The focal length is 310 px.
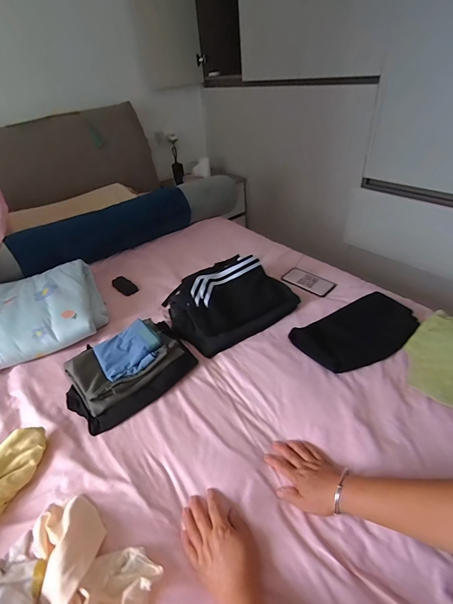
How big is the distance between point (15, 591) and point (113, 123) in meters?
1.78

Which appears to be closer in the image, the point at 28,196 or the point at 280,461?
the point at 280,461

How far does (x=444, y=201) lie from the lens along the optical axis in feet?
4.00

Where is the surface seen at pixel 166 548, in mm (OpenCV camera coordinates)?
(-95, 390, 494)

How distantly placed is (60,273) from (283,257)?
2.412 ft

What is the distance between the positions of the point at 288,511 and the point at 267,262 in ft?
2.46

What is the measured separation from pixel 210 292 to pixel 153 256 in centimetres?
50.3

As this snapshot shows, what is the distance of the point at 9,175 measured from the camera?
157.1 cm

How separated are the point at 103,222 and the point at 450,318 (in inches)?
47.66

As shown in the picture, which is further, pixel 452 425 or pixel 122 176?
pixel 122 176

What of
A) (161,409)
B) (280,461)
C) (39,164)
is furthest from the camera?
(39,164)

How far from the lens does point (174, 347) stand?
74.7 cm

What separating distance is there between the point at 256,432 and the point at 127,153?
162.3 centimetres

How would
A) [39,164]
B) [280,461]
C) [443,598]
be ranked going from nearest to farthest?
[443,598] → [280,461] → [39,164]

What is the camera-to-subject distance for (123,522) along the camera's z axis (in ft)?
1.68

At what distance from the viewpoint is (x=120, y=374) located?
705mm

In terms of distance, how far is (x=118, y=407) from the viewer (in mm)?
686

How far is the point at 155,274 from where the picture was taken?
1.14m

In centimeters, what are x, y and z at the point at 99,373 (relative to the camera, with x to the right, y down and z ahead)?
(-28.8, 16.3, 70.8)

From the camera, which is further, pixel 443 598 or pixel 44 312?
pixel 44 312

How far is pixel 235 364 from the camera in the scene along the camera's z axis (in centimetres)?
76.7

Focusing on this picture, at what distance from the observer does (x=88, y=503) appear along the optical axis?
20.75 inches

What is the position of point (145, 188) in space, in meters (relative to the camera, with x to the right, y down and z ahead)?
(-0.476, -0.669, 1.845)
